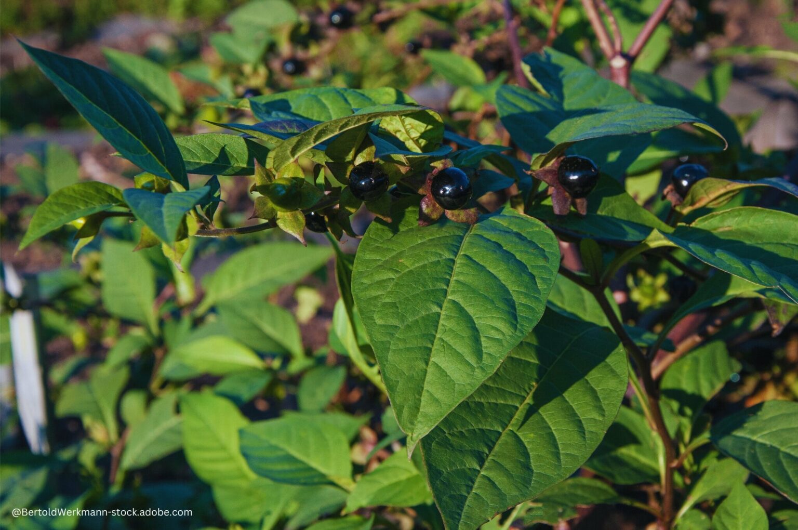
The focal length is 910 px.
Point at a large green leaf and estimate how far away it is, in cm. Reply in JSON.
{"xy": [448, 304], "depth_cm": 36.4}
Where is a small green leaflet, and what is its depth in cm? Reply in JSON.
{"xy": [70, 208], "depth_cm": 37.9}
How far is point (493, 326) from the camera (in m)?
0.353
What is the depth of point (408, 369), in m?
0.350
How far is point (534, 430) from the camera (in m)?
0.412
